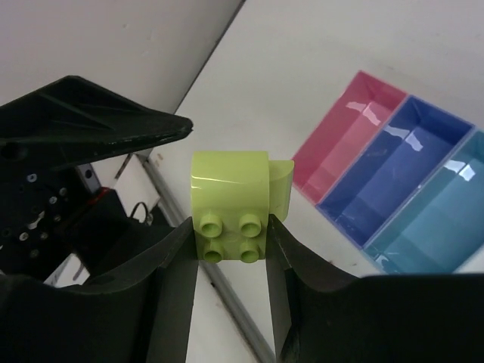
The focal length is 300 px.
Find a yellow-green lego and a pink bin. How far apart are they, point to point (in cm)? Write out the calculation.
Yellow-green lego: pixel (239, 187), depth ≈ 12.0 cm
Pink bin: pixel (364, 109), depth ≈ 42.5 cm
Difference across the image ≈ 20.5 cm
Depth difference = 42.5 − 12.0 = 30.5 cm
Total distance = √(difference across the image² + depth difference²) = √(20.5² + 30.5²) = 36.7 cm
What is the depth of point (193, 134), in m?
0.671
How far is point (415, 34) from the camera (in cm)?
40.9
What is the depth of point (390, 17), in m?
0.437
